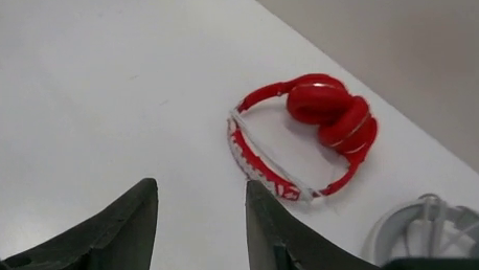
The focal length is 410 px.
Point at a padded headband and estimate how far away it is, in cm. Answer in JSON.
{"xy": [319, 102], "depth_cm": 54.6}
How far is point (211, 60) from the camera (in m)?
0.663
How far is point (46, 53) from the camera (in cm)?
60.3
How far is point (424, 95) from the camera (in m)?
0.631
